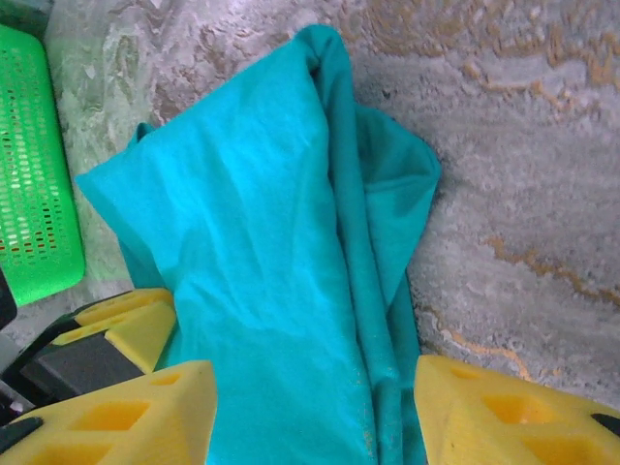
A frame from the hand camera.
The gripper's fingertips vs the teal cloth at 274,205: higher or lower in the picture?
lower
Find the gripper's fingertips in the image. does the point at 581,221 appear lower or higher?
higher
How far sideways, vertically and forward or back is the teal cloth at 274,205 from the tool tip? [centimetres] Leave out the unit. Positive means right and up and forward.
(-1.3, 2.7, 4.8)
